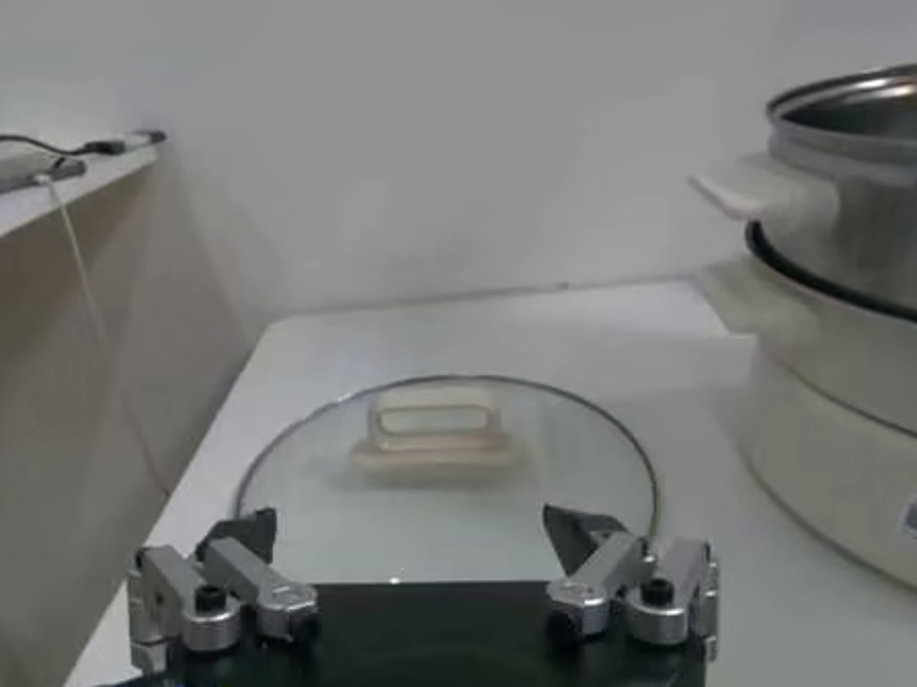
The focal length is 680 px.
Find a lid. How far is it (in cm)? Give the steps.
Location: (409, 480)
Edge pixels: (245, 479), (655, 479)
Size in pixels = 655 - 245 = 410 px
True size ~ 28.4 cm
Depth = focal length * true size / size in pixels = 680 * 28.4 / 410 = 47.1 cm
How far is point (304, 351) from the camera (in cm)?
69.8
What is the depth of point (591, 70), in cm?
65.2
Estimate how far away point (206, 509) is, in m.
0.478
